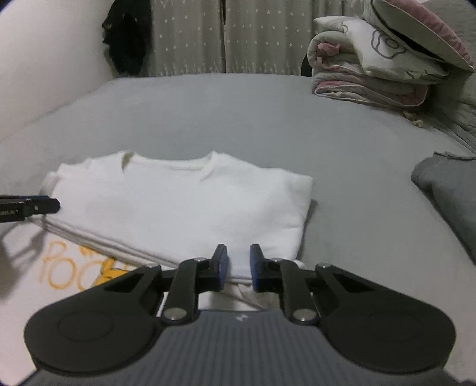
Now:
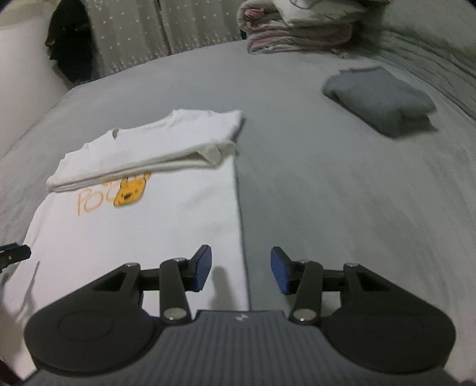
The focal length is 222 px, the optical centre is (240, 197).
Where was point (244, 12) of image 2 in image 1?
[317, 45]
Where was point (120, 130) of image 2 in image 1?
[135, 156]
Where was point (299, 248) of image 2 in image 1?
out of view
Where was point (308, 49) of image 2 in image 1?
[377, 105]
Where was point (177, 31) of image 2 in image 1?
[236, 50]
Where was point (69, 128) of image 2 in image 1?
[89, 124]
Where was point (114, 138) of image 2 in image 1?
[123, 168]
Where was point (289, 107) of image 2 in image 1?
[375, 195]
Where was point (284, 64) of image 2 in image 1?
[356, 119]
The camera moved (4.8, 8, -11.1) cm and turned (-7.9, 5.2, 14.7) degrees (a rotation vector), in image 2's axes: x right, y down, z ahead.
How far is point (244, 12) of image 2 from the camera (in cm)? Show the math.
Match in image 1: (317, 45)
Lens distortion: too large to triangulate
Depth by eye ≈ 67.3 cm
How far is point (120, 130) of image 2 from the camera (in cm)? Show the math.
Match in image 1: (135, 156)
Lens distortion: too large to triangulate
Depth by eye ≈ 39.4 cm
